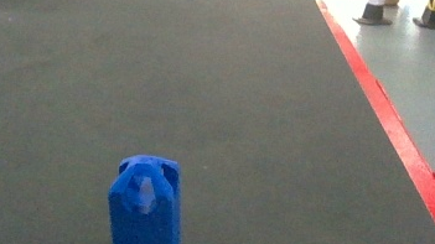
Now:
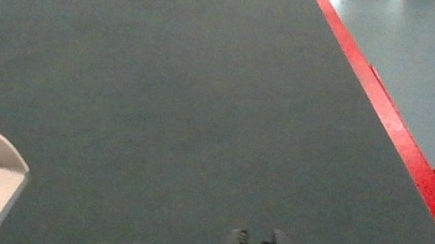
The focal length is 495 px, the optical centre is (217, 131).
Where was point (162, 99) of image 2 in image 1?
[172, 103]
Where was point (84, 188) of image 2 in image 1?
[91, 176]
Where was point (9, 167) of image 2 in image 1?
moved
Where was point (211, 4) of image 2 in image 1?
[224, 23]
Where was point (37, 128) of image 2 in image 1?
[50, 123]
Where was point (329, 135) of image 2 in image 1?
[331, 139]
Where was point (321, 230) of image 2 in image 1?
[318, 221]
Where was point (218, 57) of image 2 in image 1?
[228, 69]
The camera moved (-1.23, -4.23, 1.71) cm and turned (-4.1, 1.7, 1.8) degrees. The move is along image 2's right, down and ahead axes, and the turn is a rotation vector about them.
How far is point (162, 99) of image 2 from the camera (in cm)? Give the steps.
Match in image 1: (172, 103)
Lens distortion: small
Without the rotation = (172, 103) rotated by (4.1, -1.7, -1.8) degrees = (155, 69)
Disparity in y = 69 - 99 = -30 px
Pixels from centre = 69 - 131 = -62 px
Depth = (focal length × move down - pixels from centre × move ahead) / disparity = (495 × (-4.23) - (-62) × 1.71) / (-30) = (-2093.85 - (-106.02)) / (-30) = -1987.83 / (-30) = 66.3 cm
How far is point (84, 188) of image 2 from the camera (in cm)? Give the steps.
Match in image 1: (91, 176)
Lens distortion: small
Without the rotation = (91, 176) rotated by (4.1, -1.7, -1.8) degrees = (77, 145)
Disparity in y = 145 - 188 = -43 px
Pixels from centre = 145 - 131 = 14 px
Depth = (focal length × move down - pixels from centre × move ahead) / disparity = (495 × (-4.23) - 14 × 1.71) / (-43) = (-2093.85 - 23.94) / (-43) = -2117.79 / (-43) = 49.3 cm
